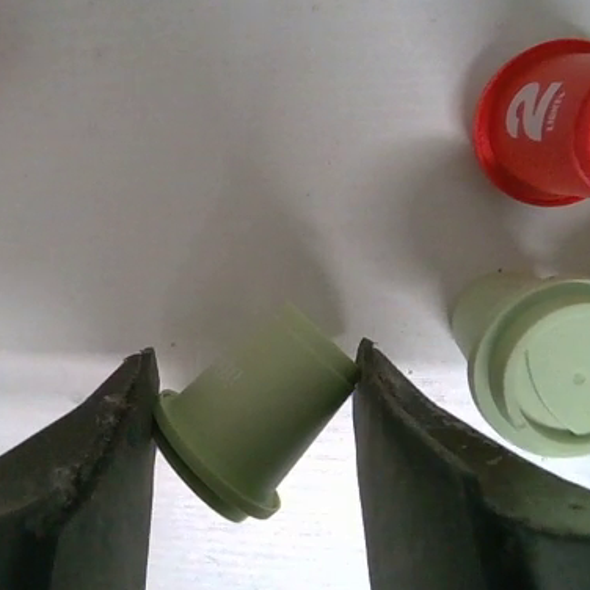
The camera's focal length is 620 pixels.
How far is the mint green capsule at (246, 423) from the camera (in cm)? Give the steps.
True span: about 4.1 cm
Edge pixels: (187, 483), (330, 340)
Span in the image = sqrt((330 - 187)^2 + (483 - 340)^2) = 202 px
Depth = focal length * true span / span in the image = 620 * 4.1 / 202 = 12.6 cm
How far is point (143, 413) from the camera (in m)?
0.117
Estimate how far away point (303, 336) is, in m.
0.127
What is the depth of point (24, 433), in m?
0.168
